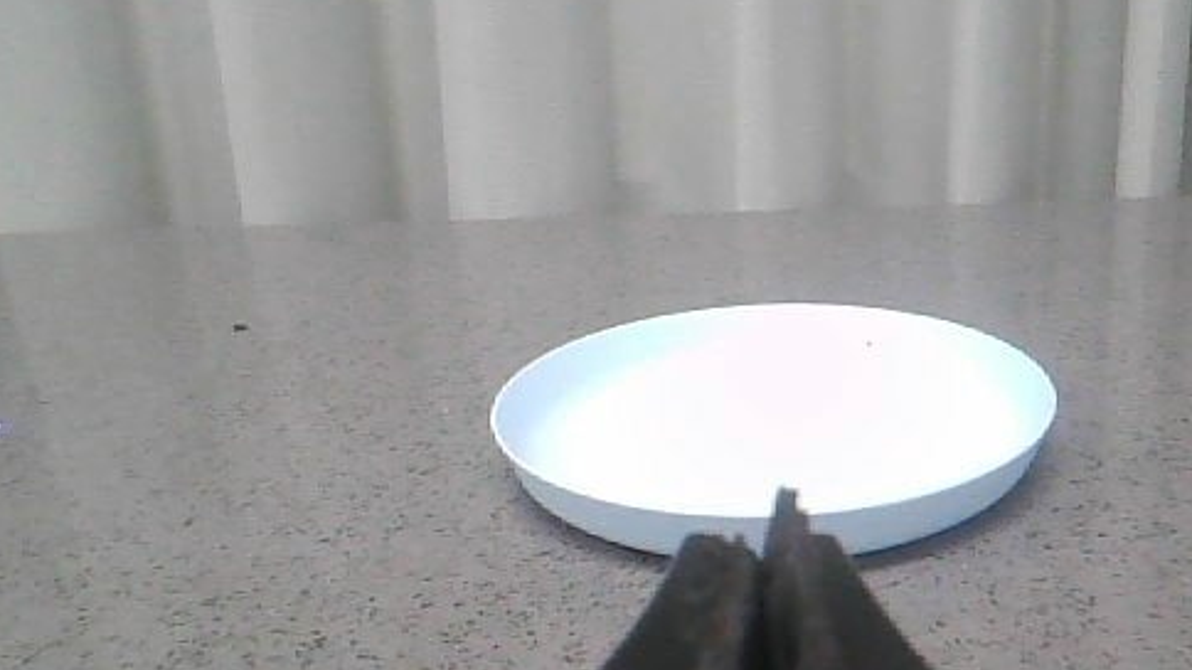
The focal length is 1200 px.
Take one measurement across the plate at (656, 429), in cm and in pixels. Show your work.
Physical span ≈ 17.6 cm
Edges: (493, 431), (1047, 424)
Span in pixels = √((1047 - 493)² + (431 - 424)²) = 554 px
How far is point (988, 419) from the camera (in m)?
0.41
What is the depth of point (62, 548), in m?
0.36
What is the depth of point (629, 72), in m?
0.74
